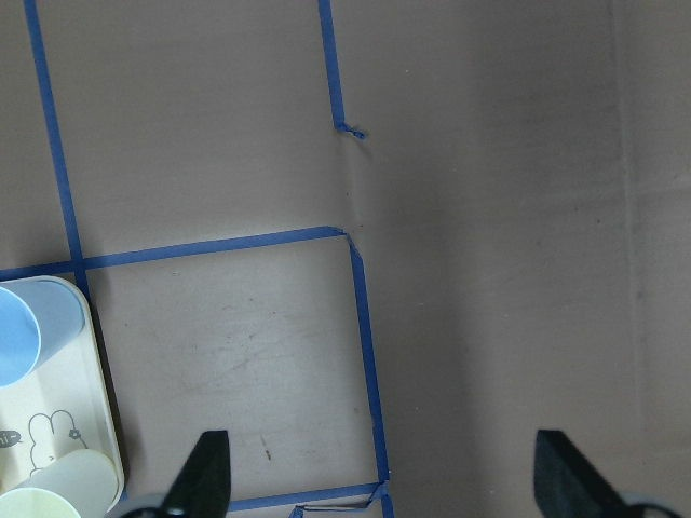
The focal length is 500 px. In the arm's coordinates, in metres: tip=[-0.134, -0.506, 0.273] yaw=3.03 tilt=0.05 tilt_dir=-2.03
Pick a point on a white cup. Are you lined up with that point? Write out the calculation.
White cup: at (78, 486)
Going straight down, the gripper lands at: (359, 305)
Error right in the image ≈ -0.225 m
Error up in the image ≈ -0.130 m
Image right, in the arm's axes = (cos(yaw), sin(yaw)) = (cos(3.03), sin(3.03)) = (-0.994, 0.111)
Image up, in the arm's axes = (-sin(yaw), cos(yaw)) = (-0.111, -0.994)
Move = error right · image right + error up · image up = -0.225 · (-0.994, 0.111) + (-0.130) · (-0.111, -0.994) = (0.238, 0.104) m
Goal = tip + move = (-0.134, -0.506) + (0.238, 0.104) = (0.104, -0.402) m
Distance to move = √(0.238² + 0.104²) = 0.260 m
Lined up (within 0.02 m)? 0.260 ≥ 0.02, so no
